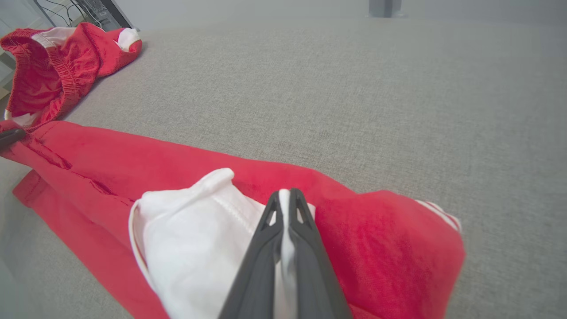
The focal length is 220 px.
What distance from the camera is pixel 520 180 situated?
5.42 inches

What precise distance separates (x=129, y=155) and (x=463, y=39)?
35.1 centimetres

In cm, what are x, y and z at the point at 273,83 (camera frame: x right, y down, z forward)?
(-1.0, -8.2, 24.1)

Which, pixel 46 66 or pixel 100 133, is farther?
pixel 46 66

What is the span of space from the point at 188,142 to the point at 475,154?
0.245m

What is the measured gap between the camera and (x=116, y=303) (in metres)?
0.171

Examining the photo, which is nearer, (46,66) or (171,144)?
(171,144)

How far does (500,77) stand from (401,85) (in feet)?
0.278

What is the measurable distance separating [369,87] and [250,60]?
154mm

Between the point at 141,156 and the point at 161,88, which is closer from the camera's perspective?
the point at 141,156

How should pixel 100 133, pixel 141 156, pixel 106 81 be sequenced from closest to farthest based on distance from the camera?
pixel 141 156
pixel 100 133
pixel 106 81

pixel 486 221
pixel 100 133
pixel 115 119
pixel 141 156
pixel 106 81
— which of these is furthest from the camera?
pixel 106 81

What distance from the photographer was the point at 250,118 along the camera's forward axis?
0.720ft

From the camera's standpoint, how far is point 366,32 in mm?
255

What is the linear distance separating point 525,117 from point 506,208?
0.278 feet

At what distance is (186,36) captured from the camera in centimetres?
36.8

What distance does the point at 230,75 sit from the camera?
272 mm

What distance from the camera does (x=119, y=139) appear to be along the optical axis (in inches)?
8.84

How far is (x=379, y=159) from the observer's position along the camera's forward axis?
166 mm

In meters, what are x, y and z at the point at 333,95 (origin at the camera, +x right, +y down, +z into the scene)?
(0.049, -0.060, 0.211)

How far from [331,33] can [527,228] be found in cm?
26.0

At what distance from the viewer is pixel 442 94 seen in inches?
7.35

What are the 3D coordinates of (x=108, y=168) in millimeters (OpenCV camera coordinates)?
(-164, 9, 202)
